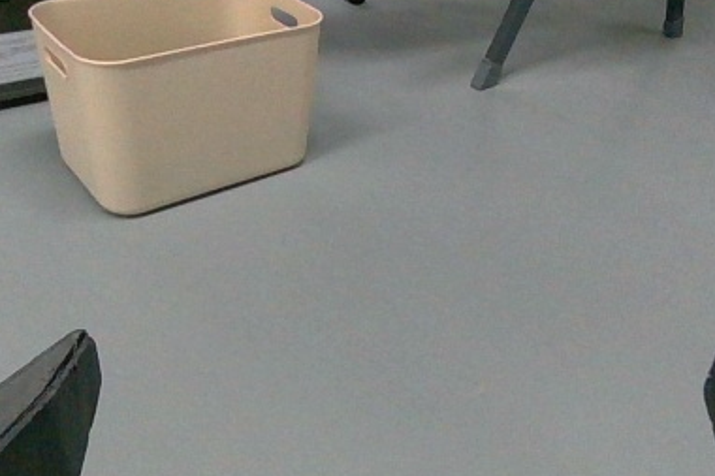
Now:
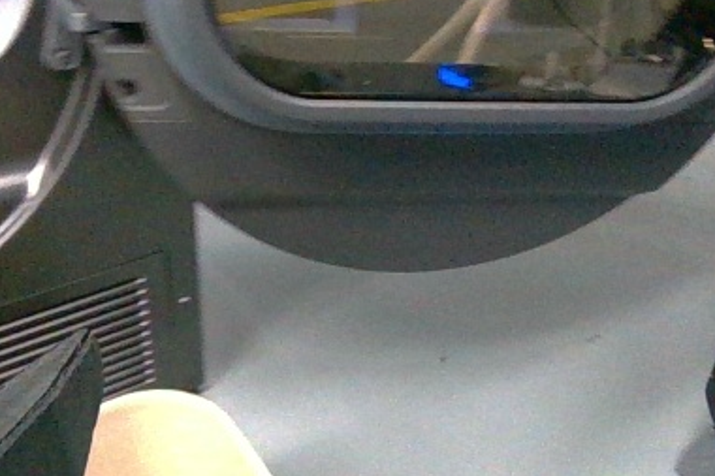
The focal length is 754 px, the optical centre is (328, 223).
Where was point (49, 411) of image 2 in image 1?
on the gripper
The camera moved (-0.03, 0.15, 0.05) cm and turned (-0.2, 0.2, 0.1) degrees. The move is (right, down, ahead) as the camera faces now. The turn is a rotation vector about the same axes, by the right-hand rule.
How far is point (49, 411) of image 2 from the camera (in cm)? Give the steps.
In image 1: it moves with the camera, so can't triangulate
Depth ≈ 8.4 cm
